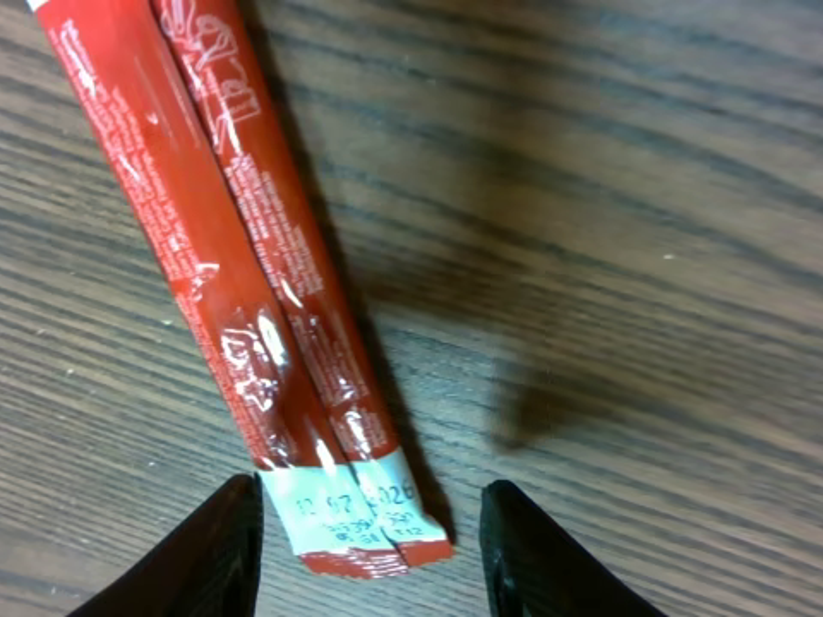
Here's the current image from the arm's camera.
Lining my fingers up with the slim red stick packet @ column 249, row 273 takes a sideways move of 2.0 cm to the left.
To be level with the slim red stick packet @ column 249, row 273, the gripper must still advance 1.3 cm.
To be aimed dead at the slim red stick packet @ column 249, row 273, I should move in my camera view up.
